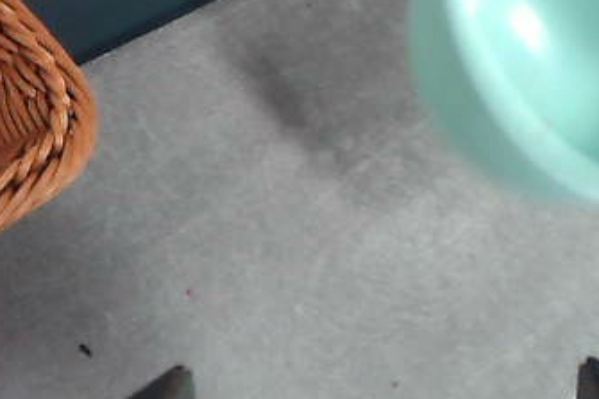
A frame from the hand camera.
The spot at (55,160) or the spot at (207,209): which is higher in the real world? The spot at (55,160)
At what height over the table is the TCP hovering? 0.198 m
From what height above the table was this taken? 0.310 m
